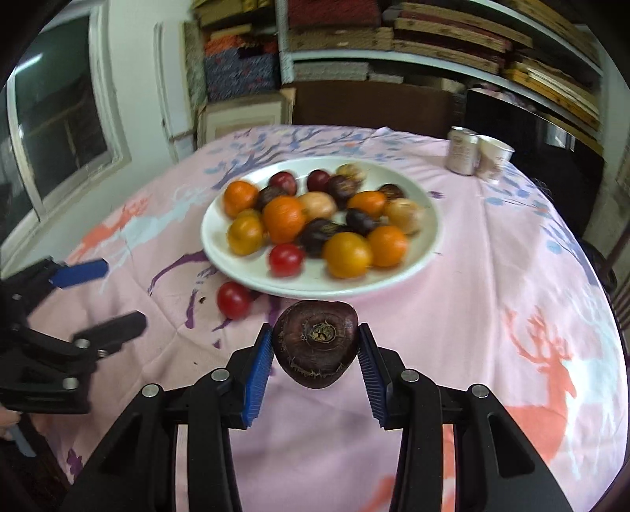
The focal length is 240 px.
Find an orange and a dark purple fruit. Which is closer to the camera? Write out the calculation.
Orange: at (283, 216), depth ≈ 21.9 cm
Dark purple fruit: at (315, 342), depth ≈ 10.5 cm
Compare the depths: 10.5 < 21.9
Answer: dark purple fruit
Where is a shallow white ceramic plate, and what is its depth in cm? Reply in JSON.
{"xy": [320, 283], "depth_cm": 20.7}
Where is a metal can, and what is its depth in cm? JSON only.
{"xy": [462, 157], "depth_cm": 37.0}
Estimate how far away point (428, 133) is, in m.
0.972
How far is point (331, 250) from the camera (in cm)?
19.5
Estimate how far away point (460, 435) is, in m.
0.054
